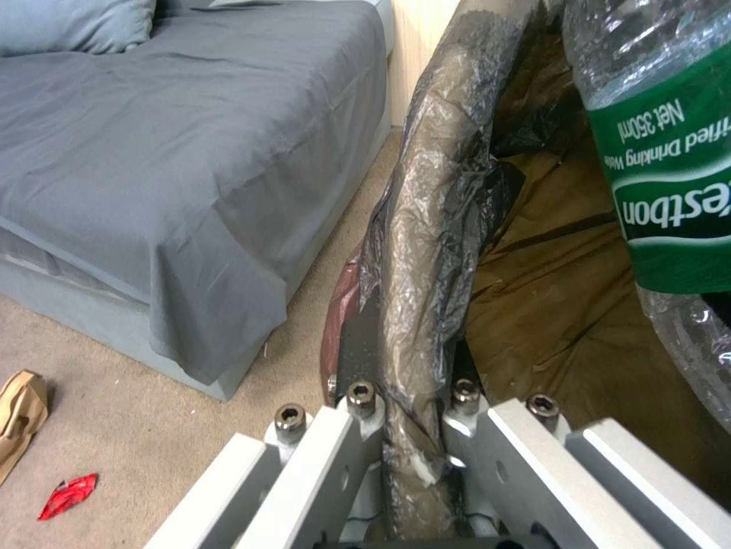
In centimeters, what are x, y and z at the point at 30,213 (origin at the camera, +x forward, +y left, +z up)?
(44.4, 40.2, 5.9)

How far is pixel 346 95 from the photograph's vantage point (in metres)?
0.67

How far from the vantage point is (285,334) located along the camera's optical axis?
64.9 centimetres

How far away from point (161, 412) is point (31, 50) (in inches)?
30.96

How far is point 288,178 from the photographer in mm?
528

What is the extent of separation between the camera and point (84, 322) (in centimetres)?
63.4

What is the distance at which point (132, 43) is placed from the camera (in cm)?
81.6

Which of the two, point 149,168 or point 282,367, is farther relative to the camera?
point 282,367

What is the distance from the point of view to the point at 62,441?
1.873 ft

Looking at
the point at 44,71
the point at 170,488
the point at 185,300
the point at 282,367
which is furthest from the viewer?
the point at 44,71

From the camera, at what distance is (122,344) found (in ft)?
2.00

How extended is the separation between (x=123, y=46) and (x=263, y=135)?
0.57m

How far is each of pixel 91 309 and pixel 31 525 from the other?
0.23m

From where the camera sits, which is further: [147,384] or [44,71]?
[44,71]

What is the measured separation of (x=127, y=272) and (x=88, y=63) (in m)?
0.55

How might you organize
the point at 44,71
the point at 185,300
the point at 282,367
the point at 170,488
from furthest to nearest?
the point at 44,71 → the point at 282,367 → the point at 170,488 → the point at 185,300

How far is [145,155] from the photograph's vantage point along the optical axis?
47.5 centimetres

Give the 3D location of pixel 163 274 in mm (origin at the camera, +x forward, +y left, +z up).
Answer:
(398, 215, 3)

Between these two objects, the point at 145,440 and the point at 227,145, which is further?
the point at 145,440

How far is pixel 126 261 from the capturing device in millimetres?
412

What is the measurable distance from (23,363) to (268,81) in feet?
1.95

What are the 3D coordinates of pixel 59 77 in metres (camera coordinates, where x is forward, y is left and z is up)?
(0.733, 0.608, 0.301)

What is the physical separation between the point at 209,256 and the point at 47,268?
27.5 centimetres
